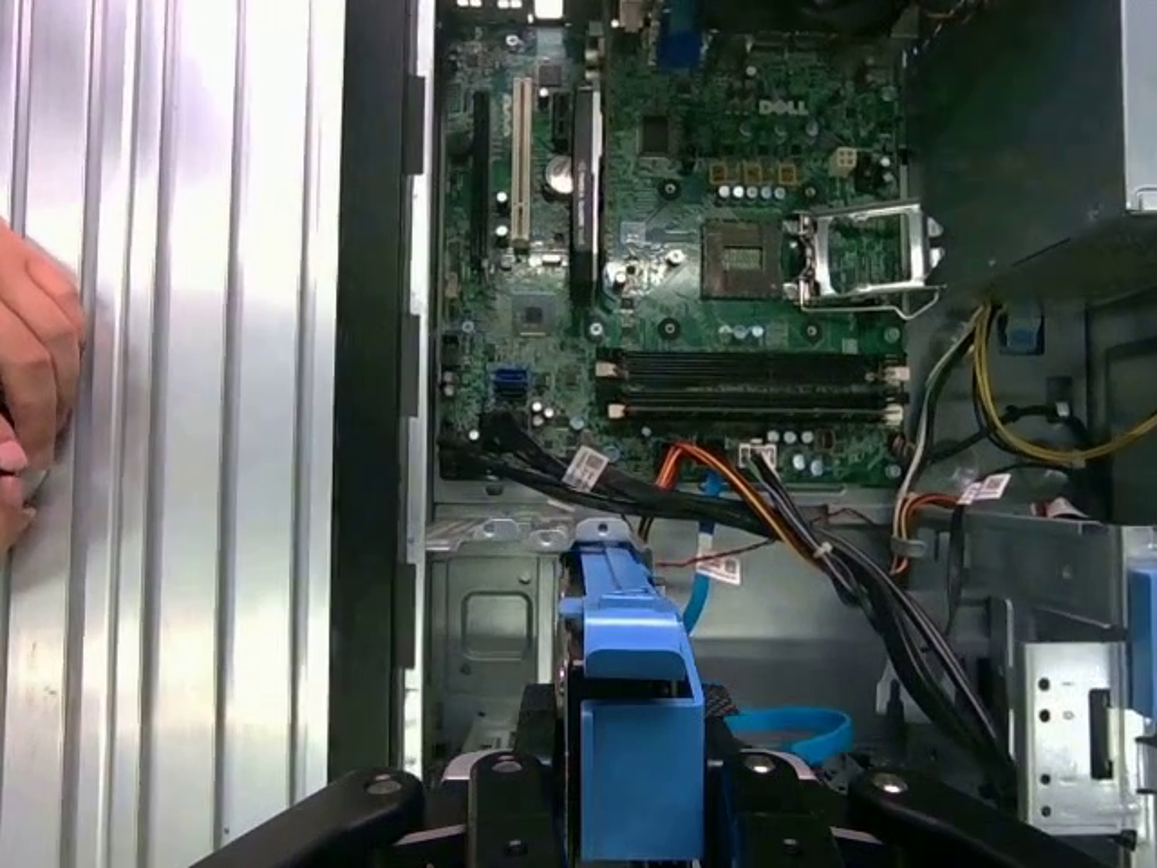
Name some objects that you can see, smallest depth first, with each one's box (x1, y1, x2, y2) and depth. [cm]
black cable bundle: [443, 414, 1016, 801]; 27.7 cm
green computer motherboard: [437, 25, 904, 486]; 37.9 cm

